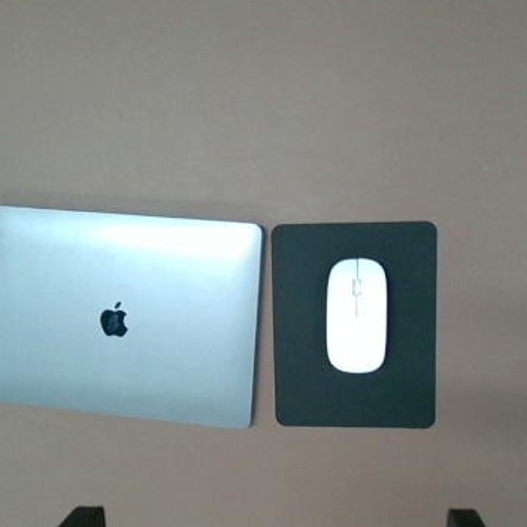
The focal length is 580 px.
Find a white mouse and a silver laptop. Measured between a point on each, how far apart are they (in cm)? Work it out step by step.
White mouse: at (359, 279), depth ≈ 56.6 cm
Silver laptop: at (123, 314), depth ≈ 60.4 cm
Gap across the image ≈ 24.5 cm
Depth gap = 60.4 - 56.6 = 3.8 cm
Straight-line distance = sqrt(gap across the image^2 + depth gap^2) = sqrt(24.5^2 + 3.8^2) = 24.8 cm
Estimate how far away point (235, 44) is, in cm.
56.6
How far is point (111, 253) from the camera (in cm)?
59.8
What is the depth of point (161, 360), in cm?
60.6
